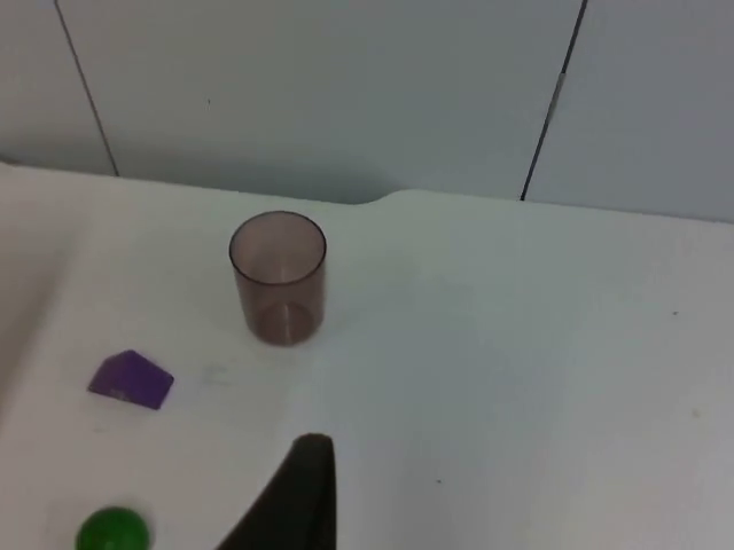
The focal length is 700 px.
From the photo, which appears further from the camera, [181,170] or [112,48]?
[181,170]

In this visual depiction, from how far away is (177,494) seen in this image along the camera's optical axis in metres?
0.49

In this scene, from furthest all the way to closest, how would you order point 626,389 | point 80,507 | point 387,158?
point 387,158 > point 626,389 > point 80,507

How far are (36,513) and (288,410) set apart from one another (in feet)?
0.60

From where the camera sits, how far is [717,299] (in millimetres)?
617

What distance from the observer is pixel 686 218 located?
67.3 centimetres

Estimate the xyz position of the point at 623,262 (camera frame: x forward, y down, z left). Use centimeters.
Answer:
(63.9, -2.9, -23.4)

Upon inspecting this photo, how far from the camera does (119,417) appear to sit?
52.7 cm

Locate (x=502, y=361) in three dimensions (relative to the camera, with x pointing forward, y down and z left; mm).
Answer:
(569, 54, -112)

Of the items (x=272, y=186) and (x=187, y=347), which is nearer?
(x=187, y=347)

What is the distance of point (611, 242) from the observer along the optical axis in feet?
2.15

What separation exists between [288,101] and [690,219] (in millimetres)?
395

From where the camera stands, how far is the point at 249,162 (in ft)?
2.23

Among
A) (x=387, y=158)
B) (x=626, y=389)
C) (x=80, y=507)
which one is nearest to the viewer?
(x=80, y=507)

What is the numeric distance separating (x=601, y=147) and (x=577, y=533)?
1.061 ft

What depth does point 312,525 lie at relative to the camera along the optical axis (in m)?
0.08

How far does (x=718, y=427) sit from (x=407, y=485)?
0.805 feet

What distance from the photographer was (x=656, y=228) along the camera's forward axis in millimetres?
666

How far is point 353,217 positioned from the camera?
0.66 meters

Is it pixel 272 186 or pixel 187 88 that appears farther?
pixel 272 186

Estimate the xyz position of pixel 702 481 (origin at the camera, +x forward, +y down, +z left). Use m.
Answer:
(0.513, 0.136, -0.245)

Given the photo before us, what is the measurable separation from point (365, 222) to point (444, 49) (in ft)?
0.58

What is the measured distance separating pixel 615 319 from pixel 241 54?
384 millimetres
